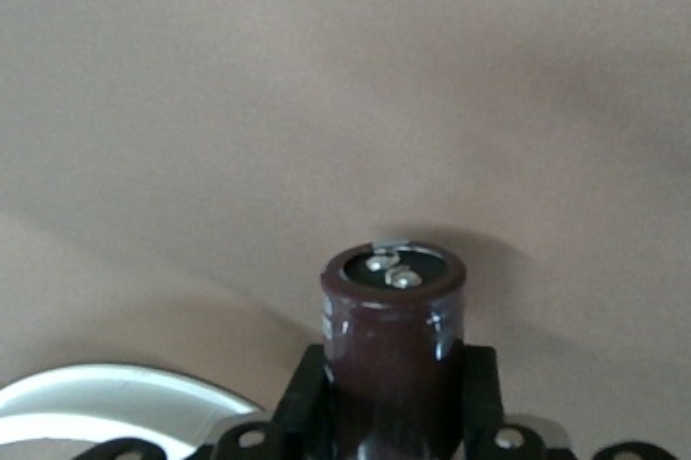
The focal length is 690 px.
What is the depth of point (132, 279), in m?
0.192
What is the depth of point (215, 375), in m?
0.196
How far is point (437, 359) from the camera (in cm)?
13.5
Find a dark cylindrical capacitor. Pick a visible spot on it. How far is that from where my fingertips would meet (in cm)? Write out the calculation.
Where the fingertips would meet: pixel (397, 409), depth ~ 16.4 cm
Dark cylindrical capacitor: pixel (393, 293), depth ~ 13.1 cm
Ahead = object depth - fingertip depth = 13.1 - 16.4 = -3.3 cm
Right of the fingertips ~ 0.1 cm
Down from the fingertips ~ -3.5 cm
Total distance = sqrt(ahead**2 + right**2 + down**2) = sqrt((-3.3)**2 + 0.1**2 + (-3.5)**2) = 4.8 cm
